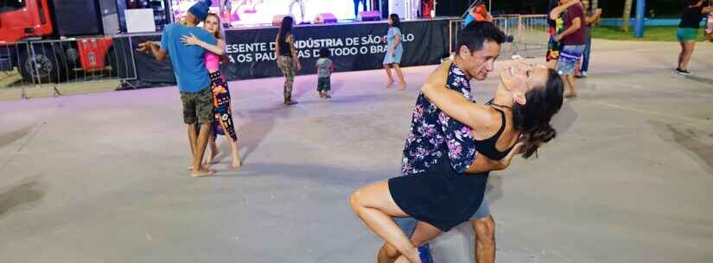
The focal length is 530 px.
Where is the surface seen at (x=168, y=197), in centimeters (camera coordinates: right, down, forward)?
(-158, 56, 443)

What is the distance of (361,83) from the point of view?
10.4 metres

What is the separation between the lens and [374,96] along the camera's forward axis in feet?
29.0

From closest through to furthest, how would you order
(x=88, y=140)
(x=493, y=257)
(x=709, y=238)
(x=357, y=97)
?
(x=493, y=257) → (x=709, y=238) → (x=88, y=140) → (x=357, y=97)

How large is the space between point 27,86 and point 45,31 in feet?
5.11

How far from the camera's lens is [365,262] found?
321 centimetres

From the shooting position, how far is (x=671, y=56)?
12508mm

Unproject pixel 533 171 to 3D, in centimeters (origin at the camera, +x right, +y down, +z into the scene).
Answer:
(162, 36, 480)

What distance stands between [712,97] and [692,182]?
4193 millimetres

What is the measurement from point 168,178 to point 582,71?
8.16 metres

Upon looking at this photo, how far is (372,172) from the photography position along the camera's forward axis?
16.1 feet

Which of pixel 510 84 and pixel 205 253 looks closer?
pixel 510 84

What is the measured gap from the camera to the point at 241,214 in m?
4.02

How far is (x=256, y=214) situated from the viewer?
4020mm

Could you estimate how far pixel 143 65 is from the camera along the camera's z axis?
10875 millimetres

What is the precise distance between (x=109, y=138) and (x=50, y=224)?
2.84 metres

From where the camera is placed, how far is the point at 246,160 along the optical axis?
5.42 metres

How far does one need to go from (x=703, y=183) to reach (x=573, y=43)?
3.74m

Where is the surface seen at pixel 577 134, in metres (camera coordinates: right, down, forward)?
(2.51, 0.03, 5.96)

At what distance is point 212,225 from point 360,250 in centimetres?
118

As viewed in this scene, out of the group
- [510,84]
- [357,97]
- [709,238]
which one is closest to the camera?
[510,84]

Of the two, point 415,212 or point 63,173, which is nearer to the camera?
point 415,212

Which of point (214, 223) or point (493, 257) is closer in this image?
point (493, 257)
